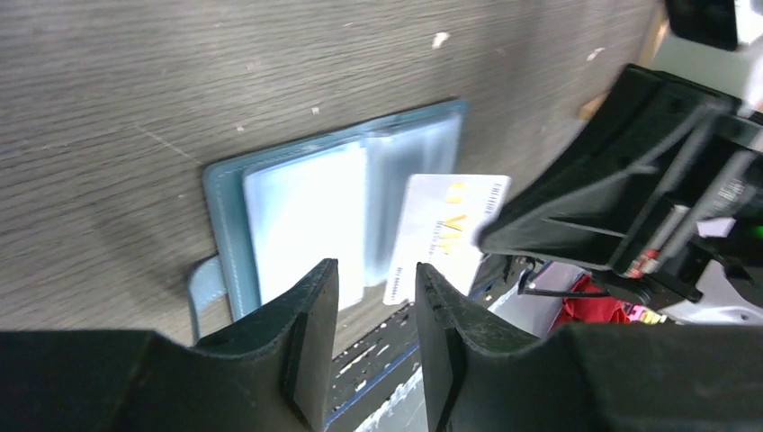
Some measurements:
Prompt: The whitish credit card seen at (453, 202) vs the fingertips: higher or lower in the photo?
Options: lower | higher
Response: higher

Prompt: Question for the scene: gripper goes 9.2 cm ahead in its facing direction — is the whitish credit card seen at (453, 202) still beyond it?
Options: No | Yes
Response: No

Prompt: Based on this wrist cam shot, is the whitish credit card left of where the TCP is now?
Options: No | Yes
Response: No

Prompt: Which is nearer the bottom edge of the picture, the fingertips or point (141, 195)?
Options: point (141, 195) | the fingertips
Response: the fingertips

